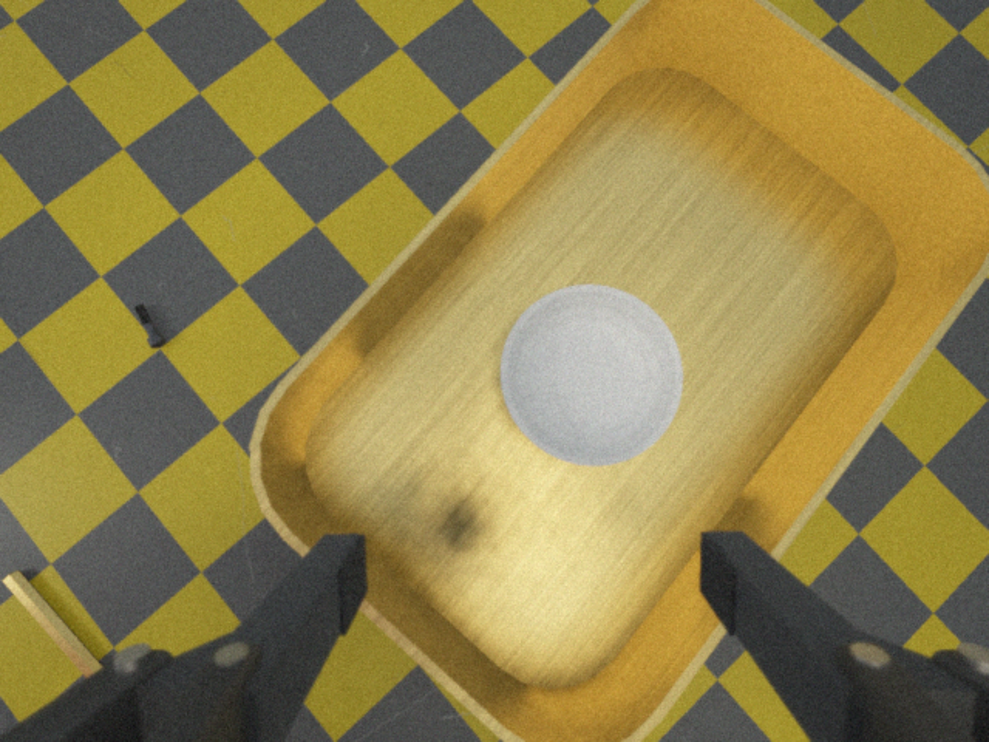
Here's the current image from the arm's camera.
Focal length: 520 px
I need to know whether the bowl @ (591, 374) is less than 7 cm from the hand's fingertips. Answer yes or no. No
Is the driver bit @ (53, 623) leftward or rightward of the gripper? From what I can see, left.
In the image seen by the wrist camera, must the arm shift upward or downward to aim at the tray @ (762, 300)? Up from the camera's view.
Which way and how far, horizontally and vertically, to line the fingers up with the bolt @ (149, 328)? Translate 16.3 cm to the left and 5.3 cm up.
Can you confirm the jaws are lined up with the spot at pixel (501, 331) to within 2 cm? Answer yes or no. No
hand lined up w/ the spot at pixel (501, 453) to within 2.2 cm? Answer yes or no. Yes
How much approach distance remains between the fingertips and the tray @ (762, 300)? It's 12.3 cm.
